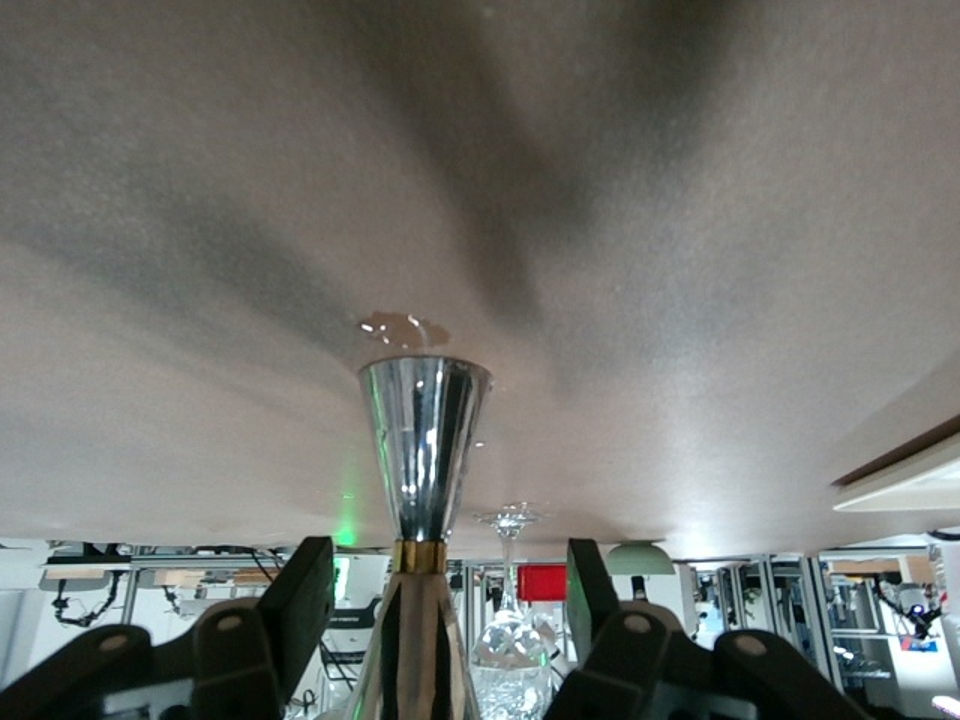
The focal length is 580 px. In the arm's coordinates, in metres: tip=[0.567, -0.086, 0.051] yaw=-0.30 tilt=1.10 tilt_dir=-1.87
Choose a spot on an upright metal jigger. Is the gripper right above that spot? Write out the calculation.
Upright metal jigger: at (423, 441)
Spot straight below the gripper: (448, 565)
Error right in the image ≈ -0.006 m
Error up in the image ≈ 0.013 m
Image right, in the arm's axes = (cos(yaw), sin(yaw)) = (cos(-0.30), sin(-0.30)) = (0.955, -0.296)
Image up, in the arm's axes = (-sin(yaw), cos(yaw)) = (0.296, 0.955)
Move = error right * image right + error up * image up = -0.006 * (0.955, -0.296) + 0.013 * (0.296, 0.955) = (-0.002, 0.014) m
Goal = tip + move = (0.567, -0.086) + (-0.002, 0.014) = (0.565, -0.072) m
Length of the move = sqrt((-0.002)^2 + 0.014^2) = 0.014 m
Lined up (within 0.02 m)? 0.014 < 0.02, so yes
